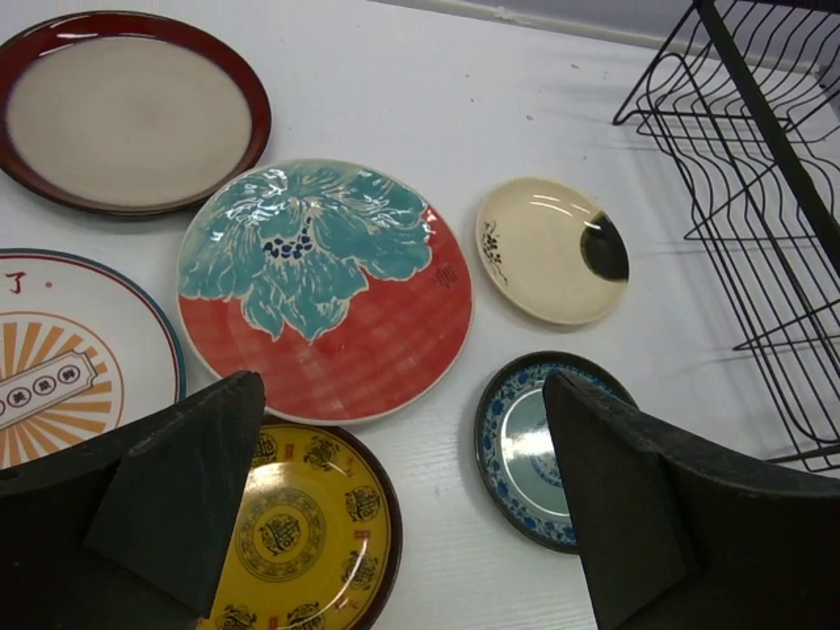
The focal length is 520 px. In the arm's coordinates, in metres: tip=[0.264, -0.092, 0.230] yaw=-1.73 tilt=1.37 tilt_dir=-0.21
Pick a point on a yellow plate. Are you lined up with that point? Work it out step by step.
Yellow plate: at (316, 544)
Going straight down, the gripper lands at: (328, 492)
Error right in the picture ≈ -0.005 m
Error up in the picture ≈ -0.032 m
Picture right, in the arm's axes = (cos(yaw), sin(yaw)) = (cos(-1.73), sin(-1.73)) = (-0.159, -0.987)
Picture up, in the arm's axes = (-sin(yaw), cos(yaw)) = (0.987, -0.159)
Move = error right × picture right + error up × picture up = -0.005 × (-0.159, -0.987) + (-0.032) × (0.987, -0.159) = (-0.031, 0.010) m
New position = tip + move = (0.264, -0.092) + (-0.031, 0.010) = (0.233, -0.082) m
Distance to move = √((-0.031)² + 0.010²) = 0.033 m
Lined up (within 0.02 m)? 0.033 ≥ 0.02, so no
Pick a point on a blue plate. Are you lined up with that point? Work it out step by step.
Blue plate: at (515, 449)
Going straight down, the gripper lands at: (328, 492)
Error right in the picture ≈ 0.136 m
Error up in the picture ≈ 0.036 m
Picture right, in the arm's axes = (cos(yaw), sin(yaw)) = (cos(-1.73), sin(-1.73)) = (-0.159, -0.987)
Picture up, in the arm's axes = (-sin(yaw), cos(yaw)) = (0.987, -0.159)
Move = error right × picture right + error up × picture up = 0.136 × (-0.159, -0.987) + 0.036 × (0.987, -0.159) = (0.014, -0.140) m
New position = tip + move = (0.264, -0.092) + (0.014, -0.140) = (0.278, -0.232) m
Distance to move = √(0.014² + (-0.140)²) = 0.141 m
Lined up (within 0.02 m)? 0.141 ≥ 0.02, so no
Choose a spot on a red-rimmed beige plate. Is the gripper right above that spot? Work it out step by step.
Red-rimmed beige plate: at (133, 112)
Going straight down, the gripper lands at: (328, 492)
Error right in the picture ≈ -0.179 m
Error up in the picture ≈ 0.276 m
Picture right, in the arm's axes = (cos(yaw), sin(yaw)) = (cos(-1.73), sin(-1.73)) = (-0.159, -0.987)
Picture up, in the arm's axes = (-sin(yaw), cos(yaw)) = (0.987, -0.159)
Move = error right × picture right + error up × picture up = -0.179 × (-0.159, -0.987) + 0.276 × (0.987, -0.159) = (0.301, 0.133) m
New position = tip + move = (0.264, -0.092) + (0.301, 0.133) = (0.565, 0.041) m
Distance to move = √(0.301² + 0.133²) = 0.329 m
Lined up (within 0.02 m)? 0.329 ≥ 0.02, so no
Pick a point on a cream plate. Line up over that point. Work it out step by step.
Cream plate: at (553, 252)
Going straight down, the gripper lands at: (328, 492)
Error right in the picture ≈ 0.185 m
Error up in the picture ≈ 0.216 m
Picture right, in the arm's axes = (cos(yaw), sin(yaw)) = (cos(-1.73), sin(-1.73)) = (-0.159, -0.987)
Picture up, in the arm's axes = (-sin(yaw), cos(yaw)) = (0.987, -0.159)
Move = error right × picture right + error up × picture up = 0.185 × (-0.159, -0.987) + 0.216 × (0.987, -0.159) = (0.184, -0.217) m
New position = tip + move = (0.264, -0.092) + (0.184, -0.217) = (0.448, -0.309) m
Distance to move = √(0.184² + (-0.217)²) = 0.285 m
Already lined up (within 0.02 m)? 0.285 ≥ 0.02, so no
